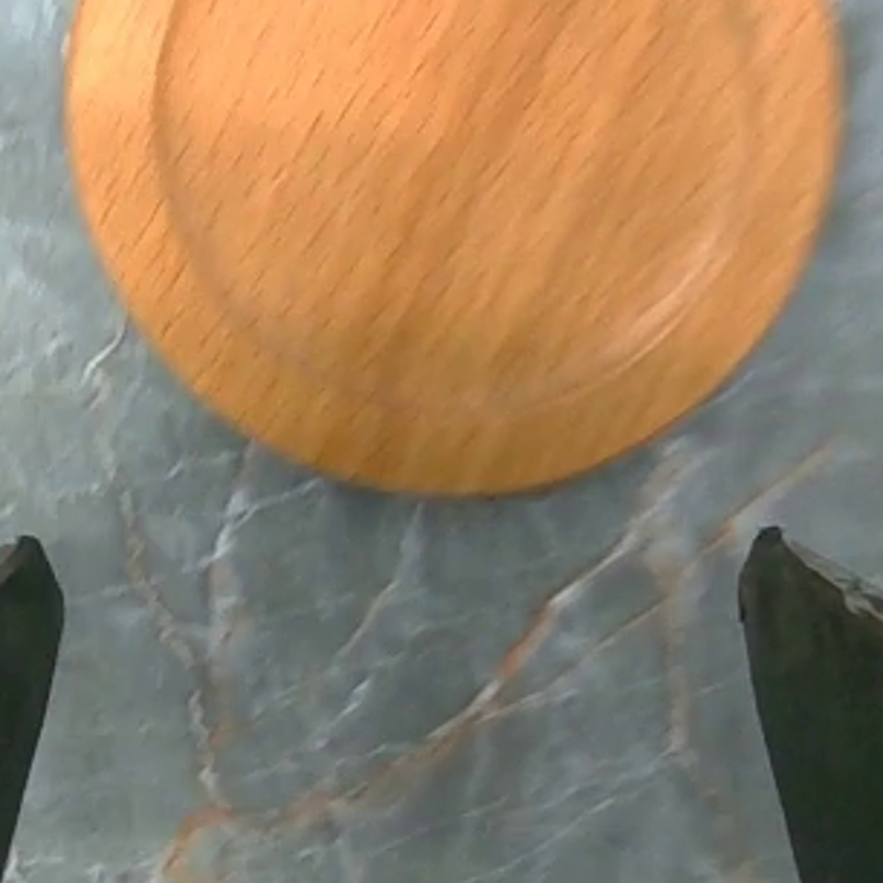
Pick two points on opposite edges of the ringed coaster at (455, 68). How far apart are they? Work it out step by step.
True size ≈ 8.9 cm
Opposite edges: (68, 111), (838, 111)
Size in the image = 838 - 68 = 770 px
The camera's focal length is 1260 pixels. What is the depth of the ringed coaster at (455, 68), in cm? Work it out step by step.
Distance = focal length · true size / size in the image = 1260 · 8.9 / 770 = 14.6 cm
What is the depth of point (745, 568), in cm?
15.8
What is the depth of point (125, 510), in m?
0.159
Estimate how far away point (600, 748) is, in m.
0.174
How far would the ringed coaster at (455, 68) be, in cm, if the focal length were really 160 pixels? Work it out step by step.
Distance = focal length · true size / size in the image = 160 · 8.9 / 770 = 1.8 cm
